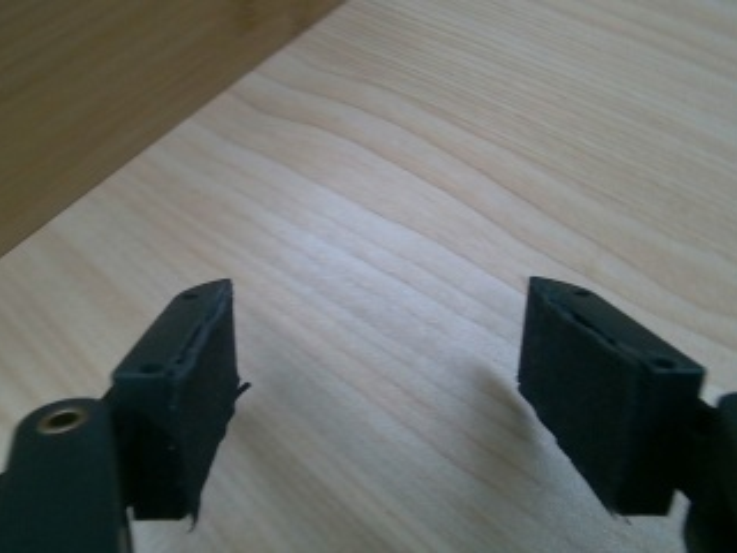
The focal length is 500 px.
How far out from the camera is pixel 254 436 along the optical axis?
105 millimetres

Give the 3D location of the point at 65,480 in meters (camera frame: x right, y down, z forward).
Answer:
(-0.031, 0.021, 0.049)

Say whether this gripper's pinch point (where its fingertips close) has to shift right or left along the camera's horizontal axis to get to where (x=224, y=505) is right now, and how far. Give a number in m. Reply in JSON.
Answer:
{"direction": "left", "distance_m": 0.030}

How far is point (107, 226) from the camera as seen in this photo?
0.132m

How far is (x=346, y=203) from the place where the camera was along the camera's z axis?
139 millimetres

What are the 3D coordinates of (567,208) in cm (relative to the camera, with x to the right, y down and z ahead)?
(5.4, -1.9, 14.1)

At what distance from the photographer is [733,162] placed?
0.152 metres

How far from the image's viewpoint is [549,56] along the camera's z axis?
17.6 cm

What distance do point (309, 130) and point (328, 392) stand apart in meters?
0.083

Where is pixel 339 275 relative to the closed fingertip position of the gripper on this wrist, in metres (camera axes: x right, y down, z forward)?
(-0.009, -0.007, 0.014)

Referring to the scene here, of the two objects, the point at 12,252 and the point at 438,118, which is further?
the point at 438,118

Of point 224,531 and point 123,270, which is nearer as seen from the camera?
point 224,531

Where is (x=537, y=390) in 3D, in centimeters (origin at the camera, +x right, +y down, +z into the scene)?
(3.0, 2.0, 9.1)

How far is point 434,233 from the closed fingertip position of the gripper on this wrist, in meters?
0.033

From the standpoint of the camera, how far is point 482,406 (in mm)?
111

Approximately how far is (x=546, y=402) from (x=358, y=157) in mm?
90

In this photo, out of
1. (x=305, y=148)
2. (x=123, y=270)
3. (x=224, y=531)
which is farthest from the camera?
(x=305, y=148)

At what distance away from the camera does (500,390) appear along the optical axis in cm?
11.3

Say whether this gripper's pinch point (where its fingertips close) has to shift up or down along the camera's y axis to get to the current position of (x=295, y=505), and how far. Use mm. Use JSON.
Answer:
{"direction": "down", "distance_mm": 39}

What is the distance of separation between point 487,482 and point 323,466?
33 millimetres

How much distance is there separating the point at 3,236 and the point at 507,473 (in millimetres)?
134

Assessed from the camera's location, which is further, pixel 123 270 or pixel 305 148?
pixel 305 148

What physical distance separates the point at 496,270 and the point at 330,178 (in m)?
0.053

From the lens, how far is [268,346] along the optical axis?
116mm

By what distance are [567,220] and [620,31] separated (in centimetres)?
9.3

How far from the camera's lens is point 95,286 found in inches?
4.80

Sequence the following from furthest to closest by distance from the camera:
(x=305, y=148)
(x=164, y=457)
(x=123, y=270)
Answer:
(x=305, y=148)
(x=123, y=270)
(x=164, y=457)
